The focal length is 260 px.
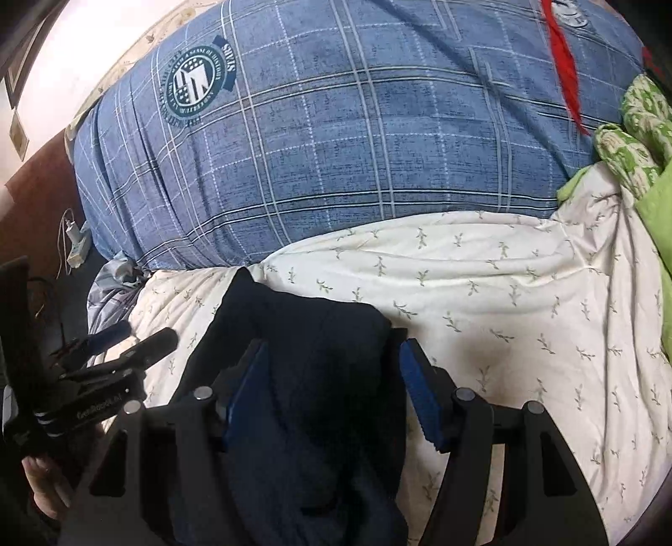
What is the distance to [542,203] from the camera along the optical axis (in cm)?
26.0

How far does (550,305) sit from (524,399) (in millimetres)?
109

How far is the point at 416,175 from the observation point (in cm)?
28.9

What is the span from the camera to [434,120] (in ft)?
0.82

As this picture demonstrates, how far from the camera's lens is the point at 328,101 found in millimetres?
267

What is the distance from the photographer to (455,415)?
0.07 metres

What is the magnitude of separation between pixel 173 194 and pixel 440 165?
0.42 meters

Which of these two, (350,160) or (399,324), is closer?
(399,324)

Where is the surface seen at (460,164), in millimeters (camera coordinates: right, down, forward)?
(156, -138, 266)

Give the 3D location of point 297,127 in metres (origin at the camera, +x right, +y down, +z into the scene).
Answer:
(-0.046, -0.193, 0.291)

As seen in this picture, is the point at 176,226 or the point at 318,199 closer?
the point at 318,199

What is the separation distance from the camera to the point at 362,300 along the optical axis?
0.932 ft

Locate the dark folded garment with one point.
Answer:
(311, 357)

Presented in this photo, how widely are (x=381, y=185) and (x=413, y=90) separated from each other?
132 mm

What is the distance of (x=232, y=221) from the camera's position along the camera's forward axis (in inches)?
14.79

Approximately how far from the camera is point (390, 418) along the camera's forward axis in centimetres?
16.0

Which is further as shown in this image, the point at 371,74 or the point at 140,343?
the point at 371,74

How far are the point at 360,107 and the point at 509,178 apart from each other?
20.9 cm
